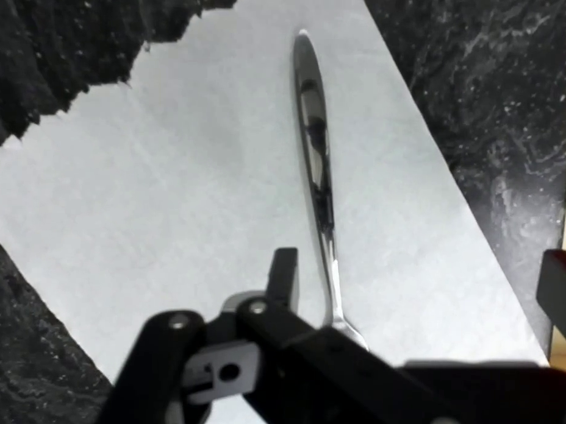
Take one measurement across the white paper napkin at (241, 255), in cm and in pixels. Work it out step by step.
Real span ≈ 19.4 cm
Opposite edges: (77, 340), (439, 154)
Span in the image = √((439 - 77)² + (340 - 154)²) = 407 px
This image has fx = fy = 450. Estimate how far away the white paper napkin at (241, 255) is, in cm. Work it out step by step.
Distance from the camera = focal length · real span / span in the image = 450 · 19.4 / 407 = 21.4 cm
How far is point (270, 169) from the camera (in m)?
0.197
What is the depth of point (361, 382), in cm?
8.2
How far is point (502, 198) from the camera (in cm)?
20.3
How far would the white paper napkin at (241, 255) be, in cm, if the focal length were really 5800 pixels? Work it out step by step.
Distance from the camera = focal length · real span / span in the image = 5800 · 19.4 / 407 = 276.5 cm
